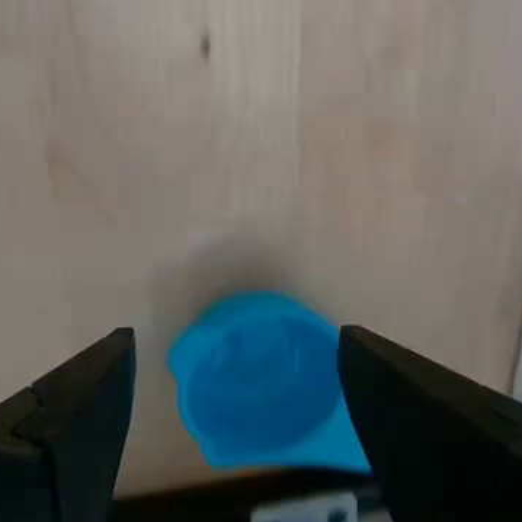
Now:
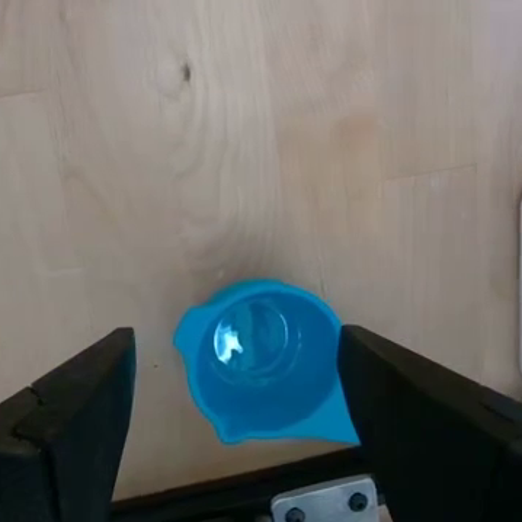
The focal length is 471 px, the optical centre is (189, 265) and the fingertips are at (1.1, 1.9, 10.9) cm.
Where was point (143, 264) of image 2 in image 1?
[137, 266]
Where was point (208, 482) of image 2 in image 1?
[185, 487]
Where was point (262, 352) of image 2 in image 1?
[258, 370]
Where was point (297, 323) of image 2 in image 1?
[298, 344]
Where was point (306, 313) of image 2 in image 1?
[312, 339]
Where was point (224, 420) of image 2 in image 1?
[213, 443]
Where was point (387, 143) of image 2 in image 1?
[420, 148]
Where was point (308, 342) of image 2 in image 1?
[310, 364]
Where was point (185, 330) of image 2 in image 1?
[180, 352]
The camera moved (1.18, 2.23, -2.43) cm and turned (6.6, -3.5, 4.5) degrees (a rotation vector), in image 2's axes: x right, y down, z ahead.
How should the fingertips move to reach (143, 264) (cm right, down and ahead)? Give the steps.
Match in image 1: (137, 266)
Lens distortion: small
With the camera's turn undone = (137, 266) rotated by (-6.6, 3.5, -4.5) degrees = (168, 323)
Disparity in y = 323 − 264 = 59 px
Pixels from centre = 323 − 265 = 58 px
Depth = (focal length × move down − pixels from centre × move ahead) / disparity = (471 × 2.23 − 58 × (-2.43)) / 59 = (1050.33 − (-140.94)) / 59 = 1191.27 / 59 = 20.2 cm
Right of the camera = (x − centre x) × depth / focal length = (143 − 189) × 20.2 / 471 = -2.0 cm
Down from the camera = (y − centre y) × depth / focal length = (264 − 265) × 20.2 / 471 = 0.0 cm
From the fingertips = (right, down, depth) − fingertips = (-2.0, 0.0, 20.2) − (1.1, 1.9, 10.9) = (-3.1, -1.9, 9.3) cm
Is that point where the fingertips would close? no
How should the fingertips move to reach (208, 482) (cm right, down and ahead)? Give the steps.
Match in image 1: (185, 487)
Lens distortion: small
With the camera's turn undone = (185, 487) rotated by (-6.6, 3.5, -4.5) degrees = (235, 557)
Disparity in y = 557 − 482 = 75 px
Pixels from centre = 557 − 265 = 292 px
Depth = (focal length × move down − pixels from centre × move ahead) / disparity = (471 × 2.23 − 292 × (-2.43)) / 75 = (1050.33 − (-709.56)) / 75 = 1759.89 / 75 = 23.5 cm
Right of the camera = (x − centre x) × depth / focal length = (208 − 189) × 23.5 / 471 = 0.9 cm
Down from the camera = (y − centre y) × depth / focal length = (482 − 265) × 23.5 / 471 = 10.8 cm
From the fingertips = (right, down, depth) − fingertips = (0.9, 10.8, 23.5) − (1.1, 1.9, 10.9) = (-0.2, 8.9, 12.6) cm
Is that point where the fingertips would close? no
